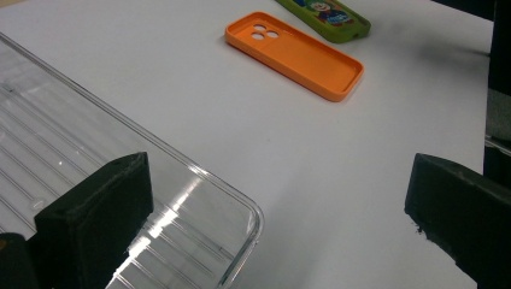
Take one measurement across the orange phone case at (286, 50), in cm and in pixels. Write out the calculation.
Actual size ~ 16.0 cm
Endpoints: (232, 22), (353, 86)
Apparent size = sqrt((353 - 232)**2 + (86 - 22)**2) = 137 px
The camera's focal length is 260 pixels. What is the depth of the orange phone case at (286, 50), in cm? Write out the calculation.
Depth = focal length * actual size / apparent size = 260 * 16.0 / 137 = 30.4 cm
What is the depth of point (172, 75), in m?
0.26
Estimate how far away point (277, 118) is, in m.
0.24
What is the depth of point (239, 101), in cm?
24.8
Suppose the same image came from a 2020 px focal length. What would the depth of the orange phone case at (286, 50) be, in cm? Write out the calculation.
Depth = focal length * actual size / apparent size = 2020 * 16.0 / 137 = 235.9 cm
